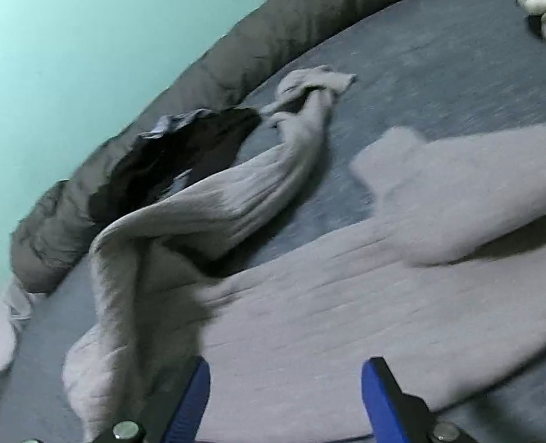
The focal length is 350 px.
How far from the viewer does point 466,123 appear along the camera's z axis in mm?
293

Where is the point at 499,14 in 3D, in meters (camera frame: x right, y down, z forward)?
(0.346, -0.349, 0.385)

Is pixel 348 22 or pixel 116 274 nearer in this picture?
pixel 116 274

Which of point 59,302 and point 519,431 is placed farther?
point 59,302

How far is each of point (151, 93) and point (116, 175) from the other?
0.515 m

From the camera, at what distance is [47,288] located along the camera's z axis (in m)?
0.976

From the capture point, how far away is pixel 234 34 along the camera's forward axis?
81.9cm

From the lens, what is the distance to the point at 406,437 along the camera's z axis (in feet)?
0.216

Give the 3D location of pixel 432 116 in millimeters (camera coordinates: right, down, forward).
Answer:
(169, -119, 333)

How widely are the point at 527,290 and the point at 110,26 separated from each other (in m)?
1.304

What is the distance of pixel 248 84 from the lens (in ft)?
2.617

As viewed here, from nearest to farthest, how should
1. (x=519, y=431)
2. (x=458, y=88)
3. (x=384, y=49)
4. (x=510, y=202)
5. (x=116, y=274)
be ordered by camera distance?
(x=519, y=431), (x=510, y=202), (x=116, y=274), (x=458, y=88), (x=384, y=49)

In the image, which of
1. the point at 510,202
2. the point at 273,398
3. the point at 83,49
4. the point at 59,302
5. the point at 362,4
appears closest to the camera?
the point at 510,202

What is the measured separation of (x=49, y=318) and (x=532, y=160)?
3.660ft

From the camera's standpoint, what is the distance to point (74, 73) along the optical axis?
3.363 ft

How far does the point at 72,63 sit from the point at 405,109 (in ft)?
3.855

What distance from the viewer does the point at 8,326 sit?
1.009 meters

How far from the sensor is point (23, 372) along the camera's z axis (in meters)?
0.749

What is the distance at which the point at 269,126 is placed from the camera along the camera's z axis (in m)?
0.617

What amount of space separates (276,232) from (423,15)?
545 millimetres

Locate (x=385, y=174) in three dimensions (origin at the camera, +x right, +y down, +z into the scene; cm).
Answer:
(10.2, -4.5, 30.3)

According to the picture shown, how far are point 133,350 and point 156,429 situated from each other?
9.49 inches
